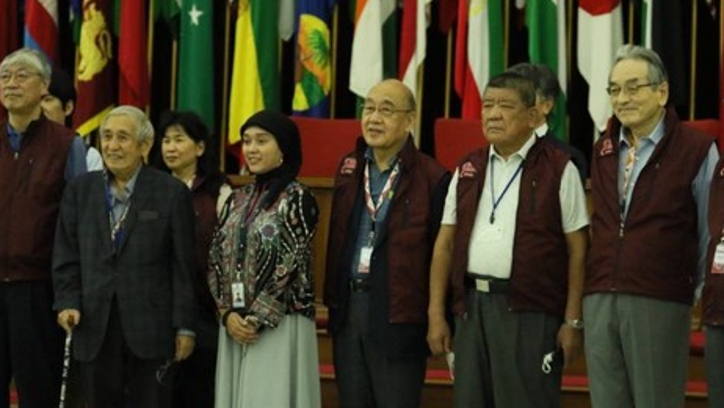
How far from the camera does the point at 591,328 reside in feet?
16.7

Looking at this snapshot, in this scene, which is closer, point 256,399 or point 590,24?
point 256,399

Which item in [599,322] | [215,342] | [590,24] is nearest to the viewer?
[599,322]

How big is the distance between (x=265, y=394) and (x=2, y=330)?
1007 mm

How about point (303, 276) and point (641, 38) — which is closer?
point (303, 276)

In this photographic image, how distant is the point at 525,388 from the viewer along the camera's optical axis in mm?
5165

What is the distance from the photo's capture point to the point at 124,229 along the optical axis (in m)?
5.46

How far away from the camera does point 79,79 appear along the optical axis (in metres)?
8.91

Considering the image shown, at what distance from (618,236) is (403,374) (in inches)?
36.8

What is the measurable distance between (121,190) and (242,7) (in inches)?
138

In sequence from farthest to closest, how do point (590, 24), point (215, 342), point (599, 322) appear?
1. point (590, 24)
2. point (215, 342)
3. point (599, 322)

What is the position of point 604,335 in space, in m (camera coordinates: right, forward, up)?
(0.79, 5.05, -0.43)

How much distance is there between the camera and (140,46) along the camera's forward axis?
8.93 metres

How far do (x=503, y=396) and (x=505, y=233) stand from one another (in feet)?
1.79

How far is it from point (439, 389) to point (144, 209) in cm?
174

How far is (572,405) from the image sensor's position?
249 inches

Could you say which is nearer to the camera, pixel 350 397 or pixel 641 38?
pixel 350 397

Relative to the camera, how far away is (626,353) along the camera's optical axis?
16.5 ft

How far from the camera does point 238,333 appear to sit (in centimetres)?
535

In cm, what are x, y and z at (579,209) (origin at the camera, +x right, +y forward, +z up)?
(73, 523, -2)

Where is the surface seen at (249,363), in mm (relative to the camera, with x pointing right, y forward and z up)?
(-388, 5380, -551)

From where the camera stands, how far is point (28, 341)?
5.56 meters

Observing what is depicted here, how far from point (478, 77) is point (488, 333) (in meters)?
3.49
